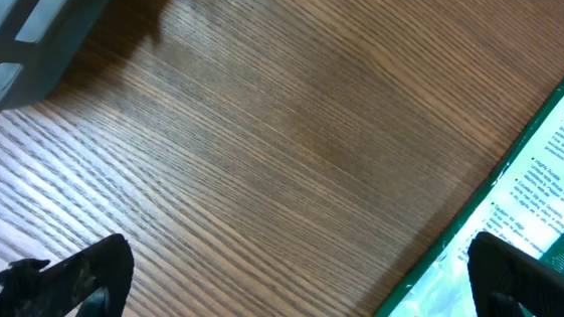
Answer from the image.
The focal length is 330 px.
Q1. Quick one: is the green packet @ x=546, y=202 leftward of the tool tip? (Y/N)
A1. N

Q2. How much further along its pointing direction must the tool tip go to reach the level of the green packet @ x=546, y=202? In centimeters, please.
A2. Approximately 7.7cm

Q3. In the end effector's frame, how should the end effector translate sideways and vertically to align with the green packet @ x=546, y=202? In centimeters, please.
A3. 13.8cm to the right / 4.1cm down

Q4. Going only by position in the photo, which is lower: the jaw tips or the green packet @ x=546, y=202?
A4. The jaw tips

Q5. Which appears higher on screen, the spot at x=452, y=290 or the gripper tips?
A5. The gripper tips

